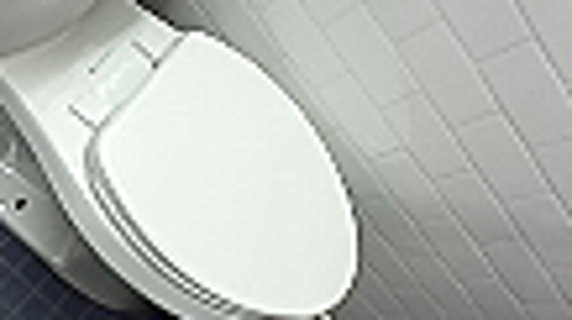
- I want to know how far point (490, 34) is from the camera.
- Approximately 23.7 inches
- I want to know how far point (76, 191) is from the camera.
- Approximately 20.6 inches
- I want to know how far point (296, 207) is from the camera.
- Approximately 27.6 inches
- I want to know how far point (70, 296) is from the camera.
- Approximately 35.2 inches
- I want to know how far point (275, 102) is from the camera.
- Approximately 29.2 inches
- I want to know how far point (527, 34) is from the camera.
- Approximately 23.0 inches
